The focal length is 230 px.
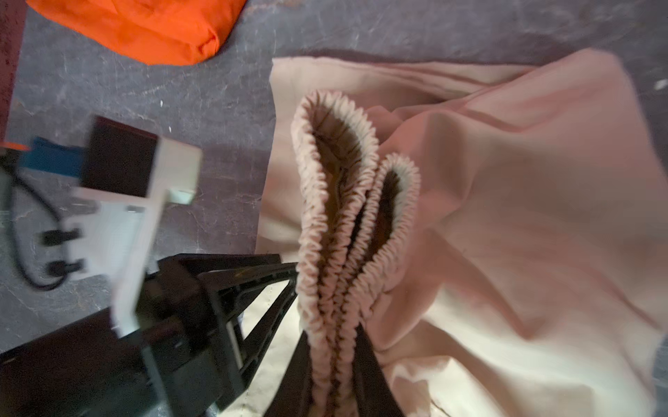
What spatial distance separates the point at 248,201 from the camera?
23.3 centimetres

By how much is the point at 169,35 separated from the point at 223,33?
0.052m

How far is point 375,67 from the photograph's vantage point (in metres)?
0.202

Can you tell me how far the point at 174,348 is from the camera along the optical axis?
0.101 metres

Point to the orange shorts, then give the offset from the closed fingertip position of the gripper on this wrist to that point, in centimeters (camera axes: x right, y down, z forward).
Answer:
(144, 25), offset (-17.8, -21.0, 13.2)

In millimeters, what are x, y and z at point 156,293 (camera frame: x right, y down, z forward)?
(-90, 44, 122)

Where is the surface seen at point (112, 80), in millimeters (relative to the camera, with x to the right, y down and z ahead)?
(-251, -131, 270)

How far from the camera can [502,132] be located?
0.554ft

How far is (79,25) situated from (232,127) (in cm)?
20.6

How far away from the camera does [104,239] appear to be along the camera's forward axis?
0.113 metres

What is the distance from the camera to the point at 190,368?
106 mm

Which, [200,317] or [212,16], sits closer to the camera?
[200,317]

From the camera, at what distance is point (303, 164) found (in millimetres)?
86

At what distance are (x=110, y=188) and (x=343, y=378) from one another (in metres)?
0.123

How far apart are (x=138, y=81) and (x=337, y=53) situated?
0.225 metres

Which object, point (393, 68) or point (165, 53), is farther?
point (165, 53)

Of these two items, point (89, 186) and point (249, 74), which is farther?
point (249, 74)

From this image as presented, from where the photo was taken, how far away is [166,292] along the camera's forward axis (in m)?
0.121
